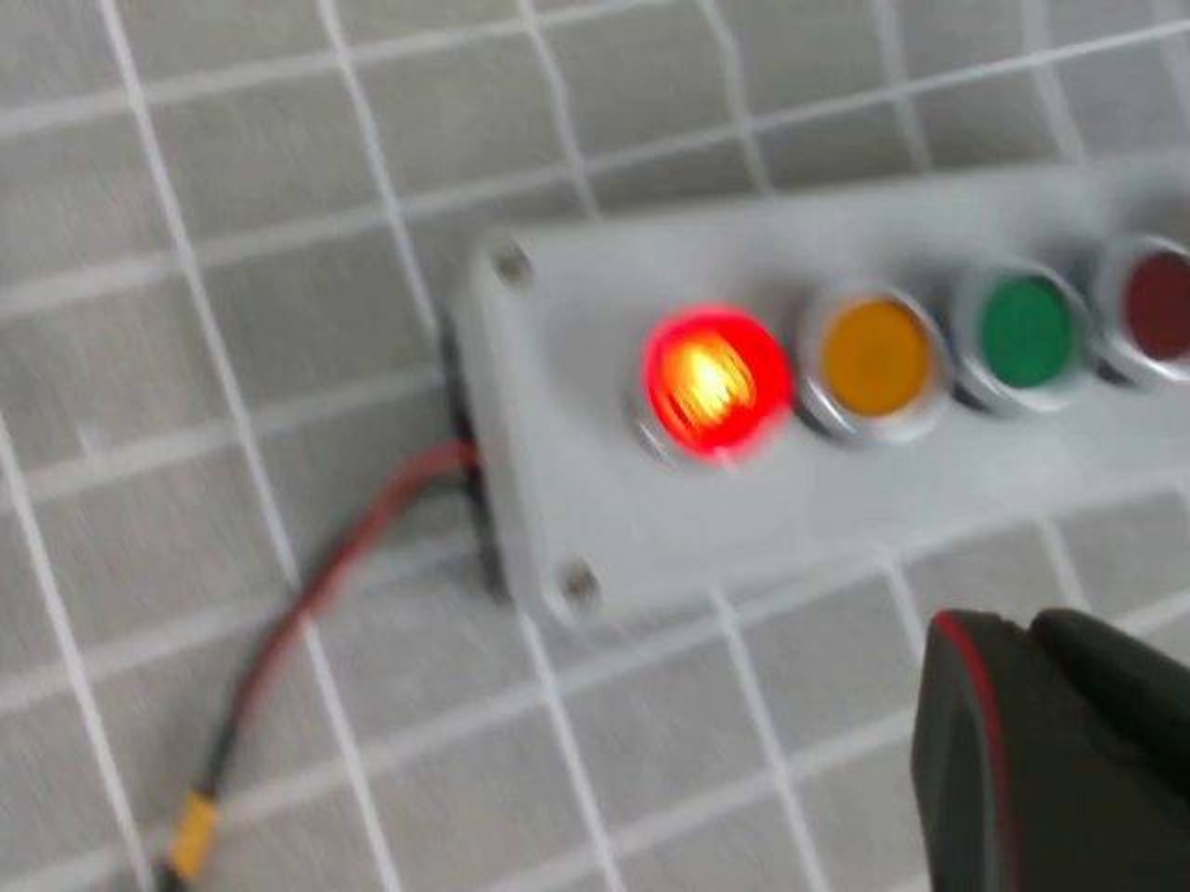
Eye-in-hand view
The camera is 10.3 inches above the table.
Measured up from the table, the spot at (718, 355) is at 3.1 inches.
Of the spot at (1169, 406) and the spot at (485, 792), the spot at (485, 792) is lower.
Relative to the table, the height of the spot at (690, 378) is 3.1 inches.
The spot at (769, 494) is 2.7 inches above the table.
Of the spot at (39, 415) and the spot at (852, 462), the spot at (39, 415) is lower.
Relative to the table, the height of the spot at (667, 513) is 2.6 inches.
